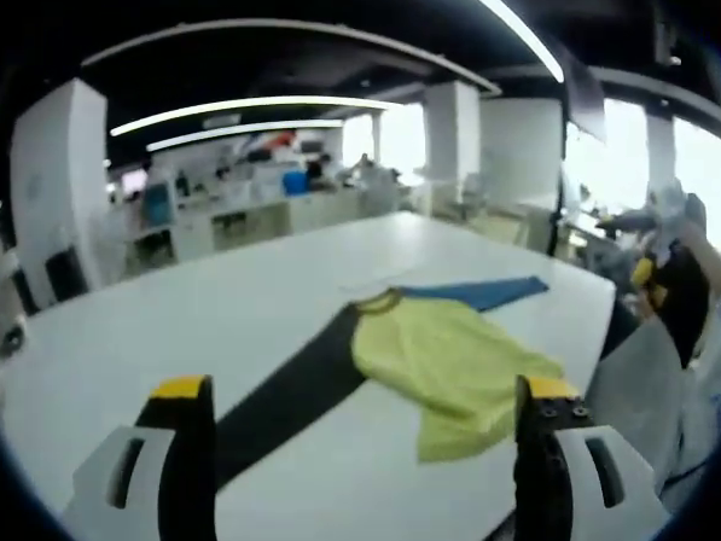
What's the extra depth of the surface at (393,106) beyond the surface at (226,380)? 4.41 m.
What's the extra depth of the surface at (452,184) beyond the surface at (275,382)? 3.51 m.
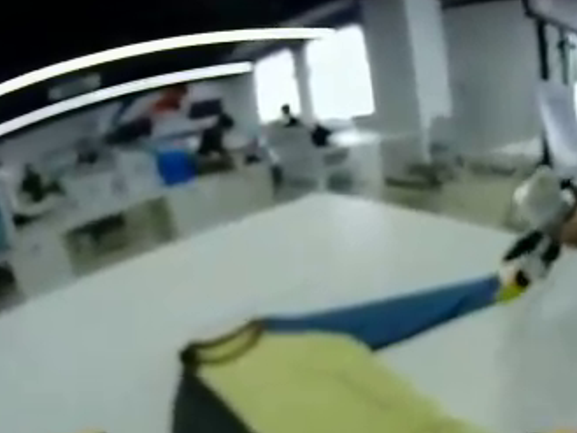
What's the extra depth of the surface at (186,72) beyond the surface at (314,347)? 5.58 m.
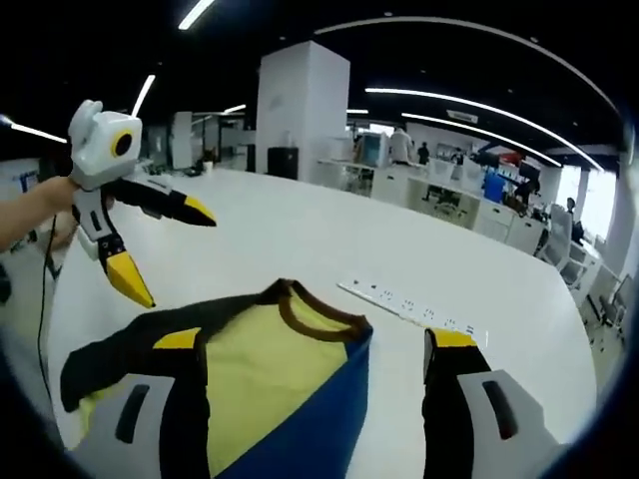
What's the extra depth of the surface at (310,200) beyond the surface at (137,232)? 0.33 m.
